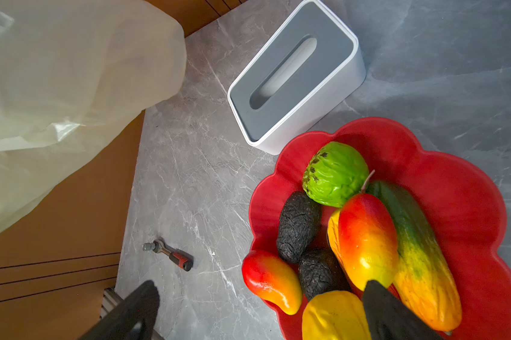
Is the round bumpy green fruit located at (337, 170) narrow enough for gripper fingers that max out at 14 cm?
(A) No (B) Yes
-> (B)
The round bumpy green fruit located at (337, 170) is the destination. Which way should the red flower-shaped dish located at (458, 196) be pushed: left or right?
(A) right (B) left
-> (B)
